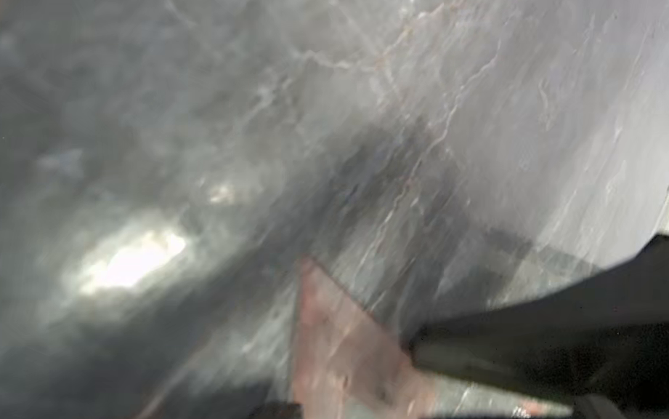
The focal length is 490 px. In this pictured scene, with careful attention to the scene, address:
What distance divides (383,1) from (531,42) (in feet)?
0.236

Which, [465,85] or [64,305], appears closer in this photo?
[64,305]

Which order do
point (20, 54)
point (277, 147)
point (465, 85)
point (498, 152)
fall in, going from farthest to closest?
point (498, 152) > point (465, 85) > point (277, 147) > point (20, 54)

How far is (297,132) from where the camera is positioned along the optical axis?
0.086 metres

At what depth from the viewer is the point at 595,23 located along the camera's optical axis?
6.86 inches

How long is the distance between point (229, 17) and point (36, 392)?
50 mm

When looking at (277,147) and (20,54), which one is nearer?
(20,54)

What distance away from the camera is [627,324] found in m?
0.105

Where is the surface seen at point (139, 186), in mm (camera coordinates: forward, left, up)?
(70, 25, 3)

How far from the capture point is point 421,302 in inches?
5.31

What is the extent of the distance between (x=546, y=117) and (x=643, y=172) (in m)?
0.224

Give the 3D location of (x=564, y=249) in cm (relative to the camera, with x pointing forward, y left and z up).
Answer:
(22.7, -11.3, -1.9)

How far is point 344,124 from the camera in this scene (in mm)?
93

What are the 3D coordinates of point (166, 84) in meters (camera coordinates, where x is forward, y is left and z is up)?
(0.068, 0.021, 0.016)

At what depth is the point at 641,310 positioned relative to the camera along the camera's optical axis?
0.347 feet

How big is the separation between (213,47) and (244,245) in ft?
0.100

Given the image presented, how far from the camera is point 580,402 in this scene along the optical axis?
0.090 m

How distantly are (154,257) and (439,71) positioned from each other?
0.228 ft

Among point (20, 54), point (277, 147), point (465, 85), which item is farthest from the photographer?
point (465, 85)

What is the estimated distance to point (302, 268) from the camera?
0.097m

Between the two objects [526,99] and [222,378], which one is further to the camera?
[526,99]

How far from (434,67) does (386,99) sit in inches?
0.70

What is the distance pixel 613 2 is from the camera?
0.603 ft
